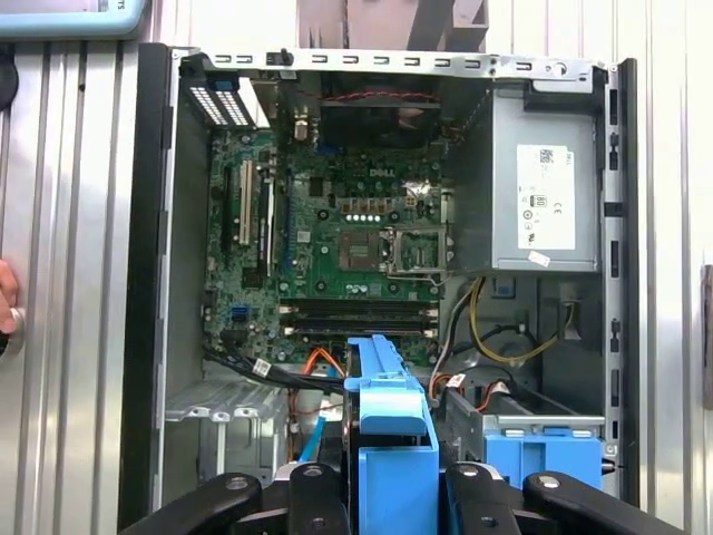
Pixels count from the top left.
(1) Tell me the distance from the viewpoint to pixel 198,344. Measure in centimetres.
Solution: Estimated at 44.2 centimetres.
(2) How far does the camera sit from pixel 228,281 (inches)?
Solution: Approximately 18.0 inches.
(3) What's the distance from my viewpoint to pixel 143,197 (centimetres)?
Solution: That's 30.4 centimetres.
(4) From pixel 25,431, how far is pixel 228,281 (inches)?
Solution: 10.8 inches or so.
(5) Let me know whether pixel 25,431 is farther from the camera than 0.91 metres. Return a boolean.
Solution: False
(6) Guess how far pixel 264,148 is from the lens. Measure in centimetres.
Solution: It's roughly 46.7 centimetres from the lens.
